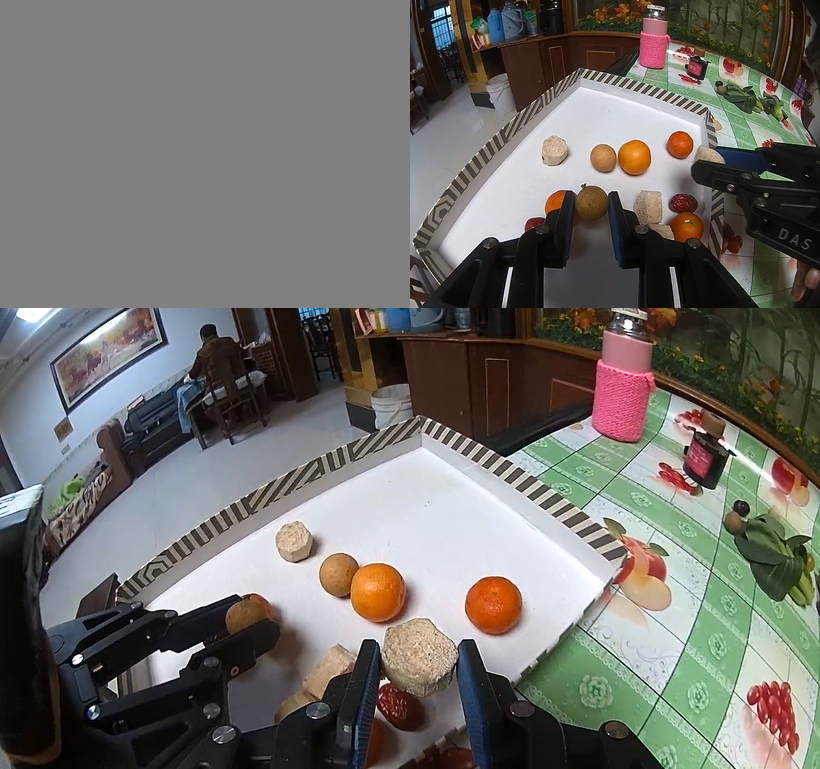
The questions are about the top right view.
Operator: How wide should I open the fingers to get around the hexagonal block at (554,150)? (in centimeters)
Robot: 2.7 centimeters
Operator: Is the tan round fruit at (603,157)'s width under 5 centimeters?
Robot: Yes
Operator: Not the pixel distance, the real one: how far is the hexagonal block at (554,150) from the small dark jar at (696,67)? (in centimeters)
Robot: 45.6 centimeters
